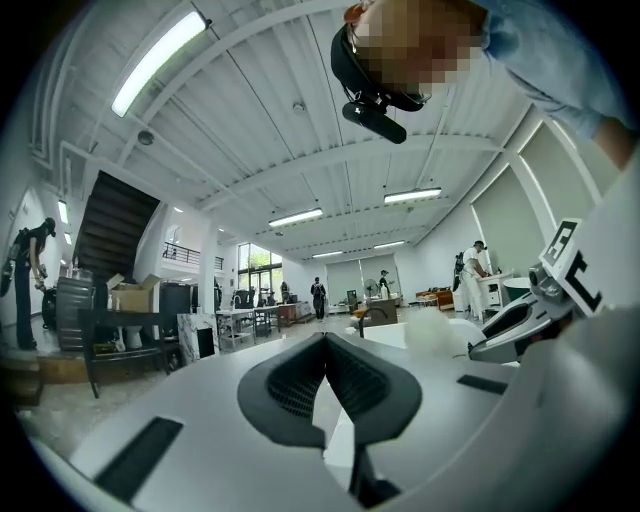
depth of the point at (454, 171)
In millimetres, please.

2190 mm

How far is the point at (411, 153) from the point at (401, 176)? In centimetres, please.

56.1 cm

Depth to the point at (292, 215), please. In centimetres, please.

297.3 cm

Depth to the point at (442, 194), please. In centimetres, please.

299.3 cm

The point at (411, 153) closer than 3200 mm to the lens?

yes

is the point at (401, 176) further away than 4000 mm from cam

no

